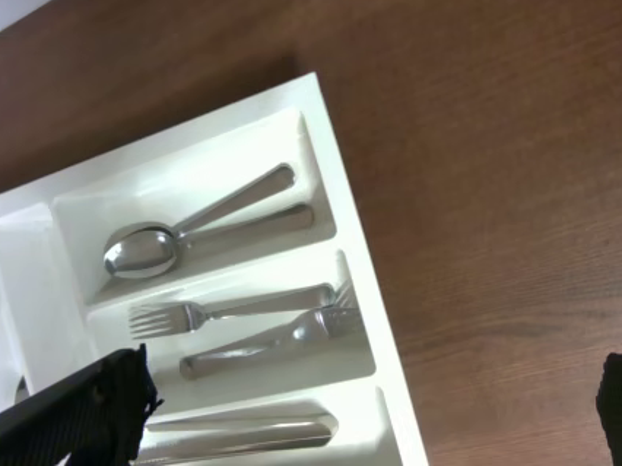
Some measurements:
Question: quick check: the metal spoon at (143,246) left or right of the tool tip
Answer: Left

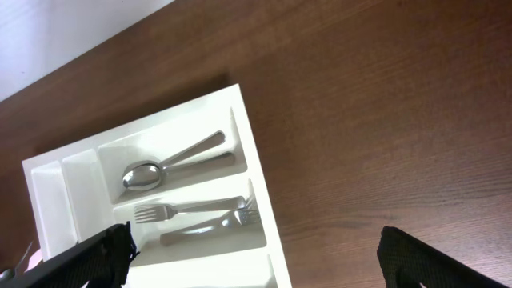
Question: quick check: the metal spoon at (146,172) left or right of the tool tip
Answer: Left

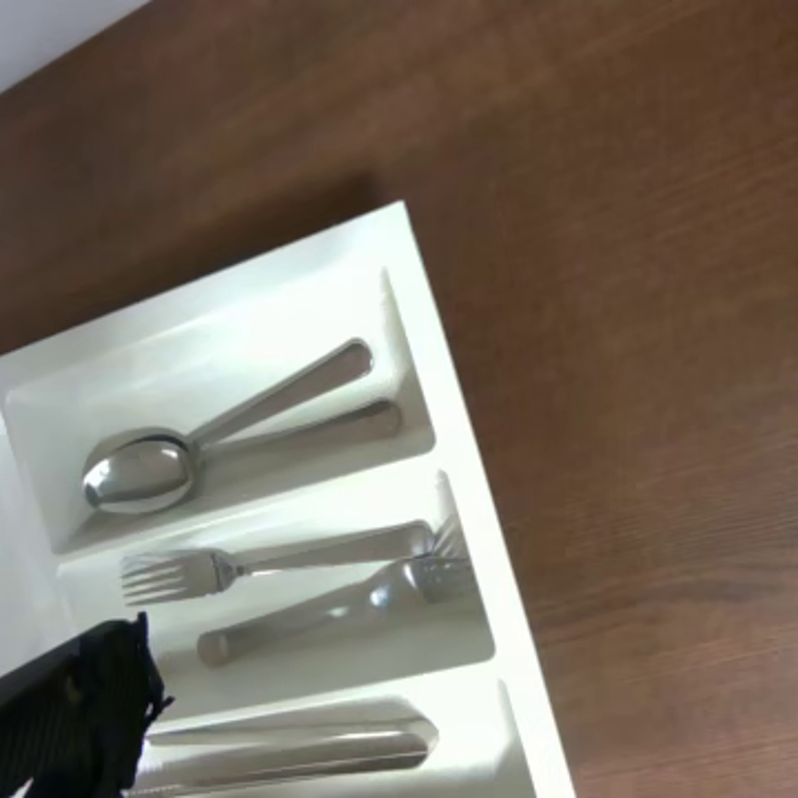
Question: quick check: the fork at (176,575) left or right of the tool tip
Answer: Left

